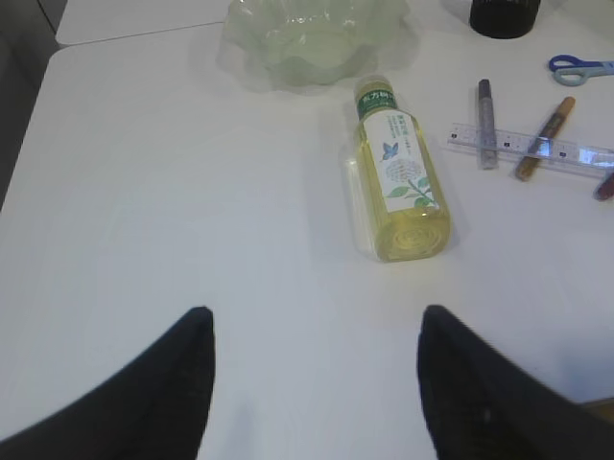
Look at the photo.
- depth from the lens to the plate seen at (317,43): 61.9 centimeters
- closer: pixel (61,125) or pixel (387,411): pixel (387,411)
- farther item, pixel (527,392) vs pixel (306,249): pixel (306,249)
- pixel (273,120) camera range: 53.9 centimeters
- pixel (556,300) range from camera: 37.6 centimeters
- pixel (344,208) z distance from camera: 45.2 centimeters
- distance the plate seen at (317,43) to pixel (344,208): 27.5 centimeters
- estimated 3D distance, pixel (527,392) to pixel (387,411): 27.9 centimeters
